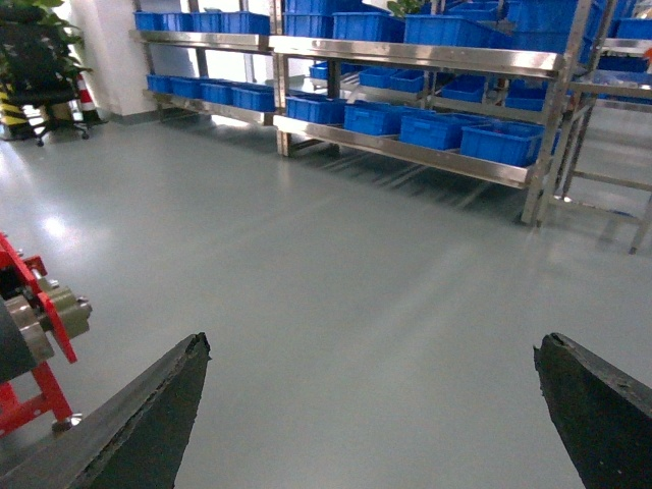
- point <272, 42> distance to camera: 289.1 centimetres.
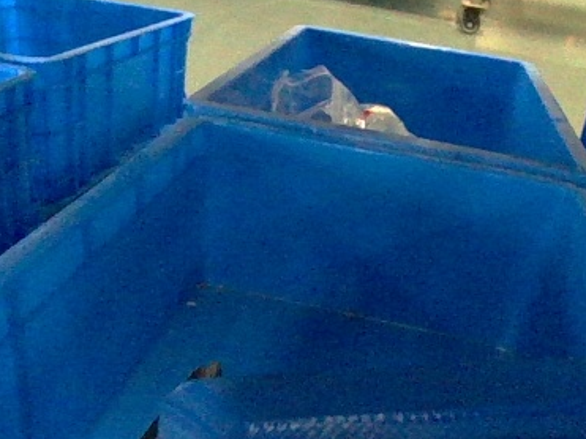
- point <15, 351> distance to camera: 30.2 centimetres.
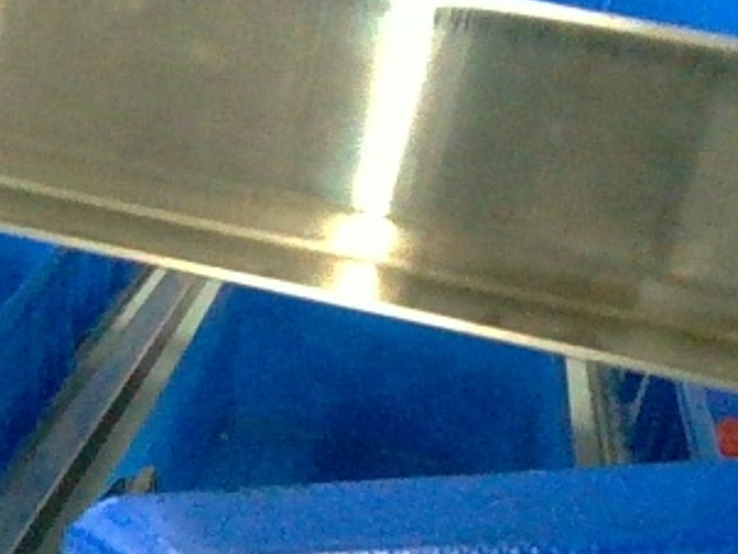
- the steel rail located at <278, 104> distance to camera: 28.1 centimetres.
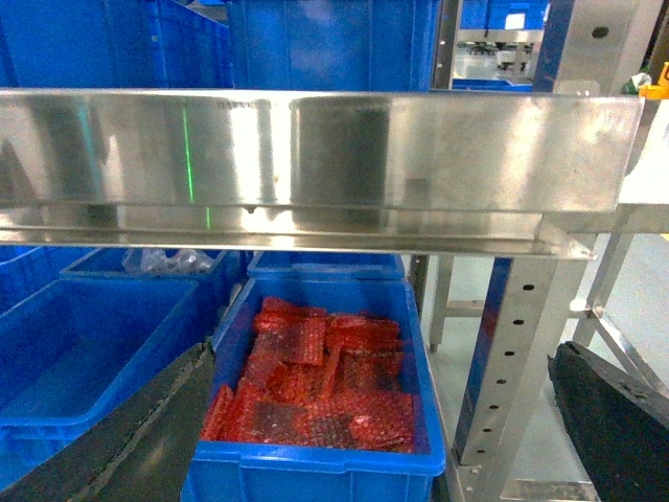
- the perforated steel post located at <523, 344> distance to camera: 49.7 centimetres.
